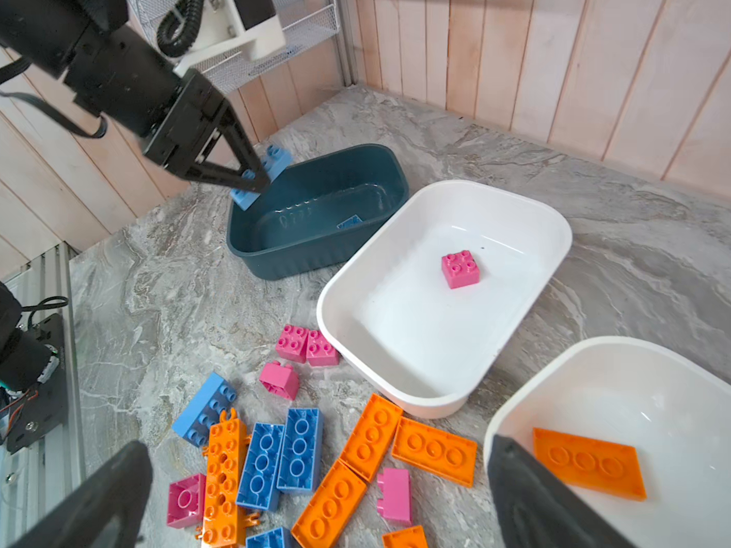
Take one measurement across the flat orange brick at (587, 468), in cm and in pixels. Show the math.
True size ≈ 3.5 cm
Edges: (584, 488), (594, 439)
Apparent size = sqrt((594 - 584)^2 + (488 - 439)^2) = 50 px
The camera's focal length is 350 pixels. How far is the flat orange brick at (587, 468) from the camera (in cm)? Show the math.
Depth = focal length * true size / apparent size = 350 * 3.5 / 50 = 24.5 cm
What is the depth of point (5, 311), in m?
0.41
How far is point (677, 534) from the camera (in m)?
0.23
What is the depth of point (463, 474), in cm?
27.5
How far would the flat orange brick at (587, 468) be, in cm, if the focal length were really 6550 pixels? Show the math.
Depth = focal length * true size / apparent size = 6550 * 3.5 / 50 = 458.5 cm
